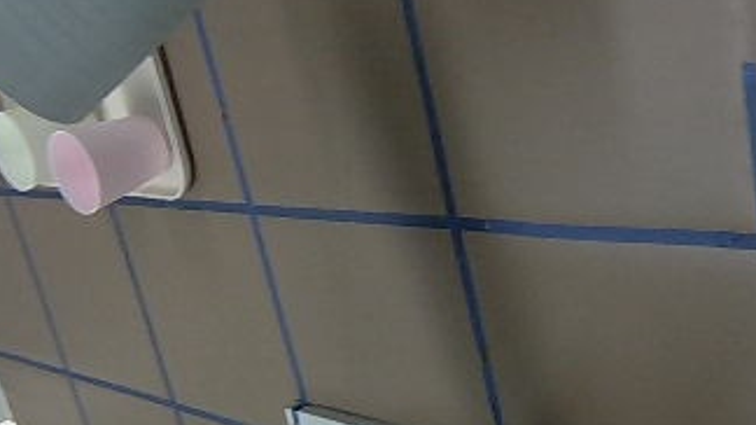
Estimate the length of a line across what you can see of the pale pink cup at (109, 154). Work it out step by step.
Real size ≈ 10.2 cm
Edges: (56, 181), (162, 128)
Size in the image = √((162 − 56)² + (181 − 128)²) = 119 px
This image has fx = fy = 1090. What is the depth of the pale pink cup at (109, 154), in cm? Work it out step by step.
Depth = focal length × real size ÷ size in the image = 1090 × 10.2 ÷ 119 = 93.4 cm
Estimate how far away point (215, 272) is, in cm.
101.7
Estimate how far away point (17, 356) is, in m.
1.44
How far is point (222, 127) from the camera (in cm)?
91.7
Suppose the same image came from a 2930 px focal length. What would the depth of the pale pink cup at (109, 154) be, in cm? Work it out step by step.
Depth = focal length × real size ÷ size in the image = 2930 × 10.2 ÷ 119 = 251.1 cm
